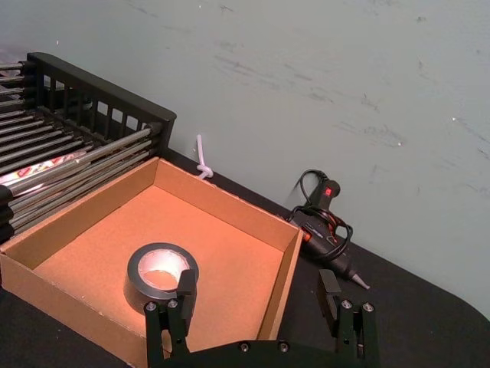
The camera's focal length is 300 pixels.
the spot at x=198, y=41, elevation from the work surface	15.3 cm
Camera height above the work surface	23.4 cm
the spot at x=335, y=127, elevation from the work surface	13.0 cm
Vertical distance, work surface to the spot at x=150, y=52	10.9 cm
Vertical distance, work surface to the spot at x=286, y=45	19.5 cm
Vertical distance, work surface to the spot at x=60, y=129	0.0 cm
